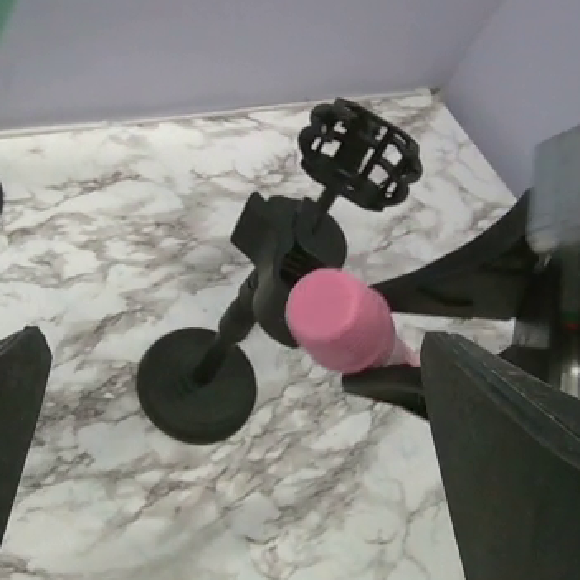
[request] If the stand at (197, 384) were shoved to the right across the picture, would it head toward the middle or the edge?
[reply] The middle
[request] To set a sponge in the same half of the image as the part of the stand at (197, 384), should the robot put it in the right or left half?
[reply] Left
